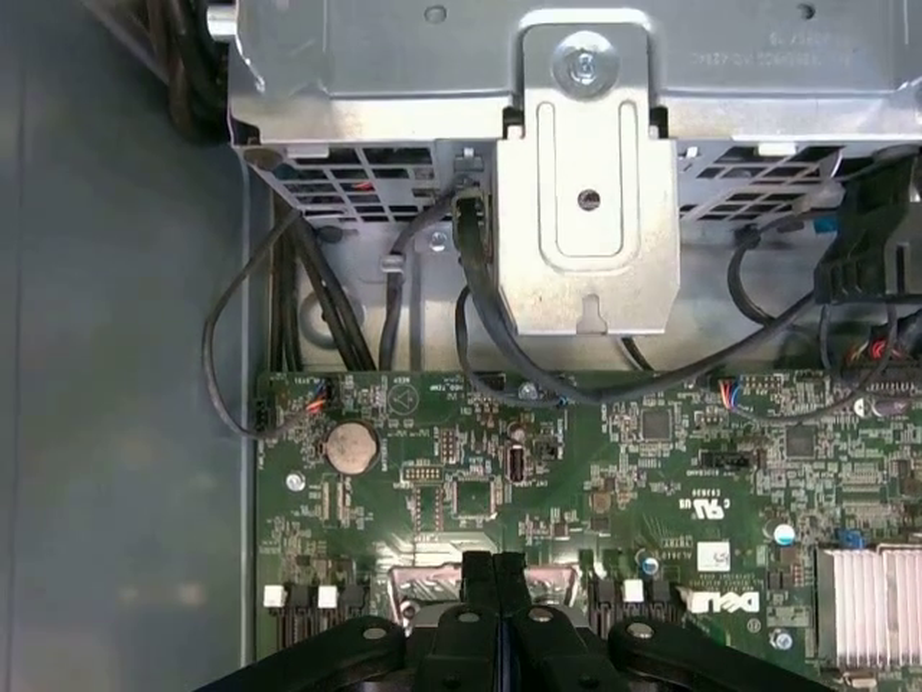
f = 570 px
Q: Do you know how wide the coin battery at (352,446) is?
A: 2.2 cm
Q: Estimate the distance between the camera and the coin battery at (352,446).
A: 22.5 cm
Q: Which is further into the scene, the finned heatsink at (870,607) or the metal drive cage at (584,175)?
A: the finned heatsink
